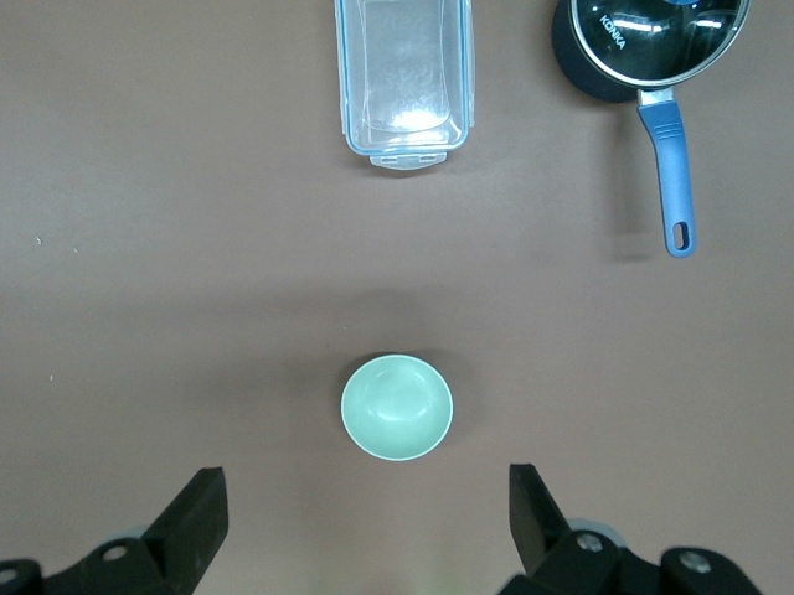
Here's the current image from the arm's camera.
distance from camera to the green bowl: 62.1cm.
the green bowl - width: 13.6cm.
